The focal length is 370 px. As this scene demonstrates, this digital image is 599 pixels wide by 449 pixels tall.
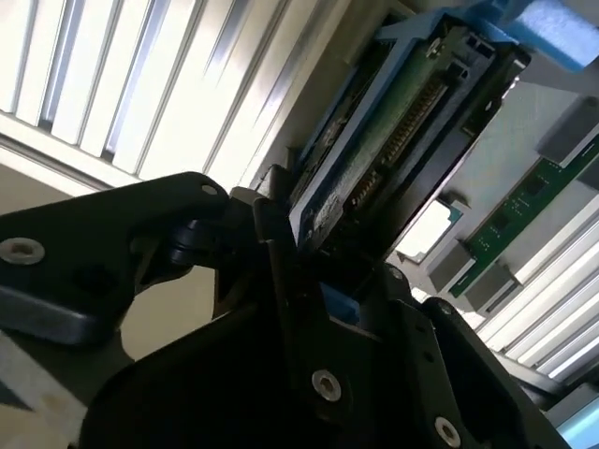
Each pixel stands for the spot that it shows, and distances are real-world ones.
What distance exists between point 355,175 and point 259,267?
0.136 ft

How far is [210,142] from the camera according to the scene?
23.9cm

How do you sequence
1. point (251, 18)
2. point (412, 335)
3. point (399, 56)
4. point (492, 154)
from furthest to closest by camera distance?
1. point (492, 154)
2. point (251, 18)
3. point (399, 56)
4. point (412, 335)

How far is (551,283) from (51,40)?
380mm

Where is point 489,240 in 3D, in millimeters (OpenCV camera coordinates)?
(130, 12, 251)

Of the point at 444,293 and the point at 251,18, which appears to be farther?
the point at 444,293

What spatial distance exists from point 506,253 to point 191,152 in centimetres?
23.1

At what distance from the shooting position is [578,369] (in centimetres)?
33.3

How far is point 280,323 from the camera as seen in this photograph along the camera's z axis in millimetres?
76

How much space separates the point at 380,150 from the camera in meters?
0.11

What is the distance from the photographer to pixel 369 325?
0.346ft

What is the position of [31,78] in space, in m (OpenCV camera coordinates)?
(-0.162, -0.088, 0.222)

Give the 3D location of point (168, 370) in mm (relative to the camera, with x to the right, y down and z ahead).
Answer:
(-22, 26, 64)

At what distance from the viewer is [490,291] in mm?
264

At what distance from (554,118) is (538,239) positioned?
0.288 feet

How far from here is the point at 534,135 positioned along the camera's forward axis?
222mm

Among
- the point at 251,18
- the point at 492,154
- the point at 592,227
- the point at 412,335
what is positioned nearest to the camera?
the point at 412,335

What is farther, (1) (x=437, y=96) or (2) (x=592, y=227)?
(2) (x=592, y=227)

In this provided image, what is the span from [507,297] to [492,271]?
20 millimetres

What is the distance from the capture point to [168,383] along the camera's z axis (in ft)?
0.20

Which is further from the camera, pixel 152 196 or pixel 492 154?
pixel 492 154

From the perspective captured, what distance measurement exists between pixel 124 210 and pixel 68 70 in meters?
0.19

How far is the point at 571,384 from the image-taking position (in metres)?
0.34
